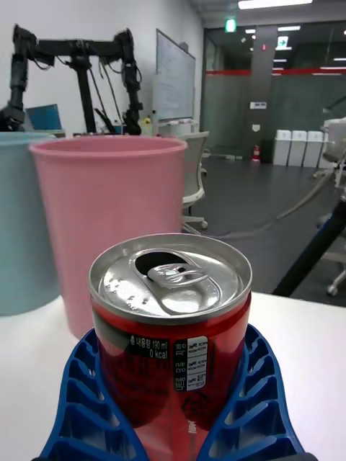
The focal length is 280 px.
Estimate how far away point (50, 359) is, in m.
0.31
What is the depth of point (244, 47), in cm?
599.8
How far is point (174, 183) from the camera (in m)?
0.28
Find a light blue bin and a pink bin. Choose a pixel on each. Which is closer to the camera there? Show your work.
Light blue bin: at (28, 272), depth ≈ 36.7 cm
Pink bin: at (89, 197), depth ≈ 25.0 cm
Comparison: 25.0 < 36.7
Closer to the camera: pink bin
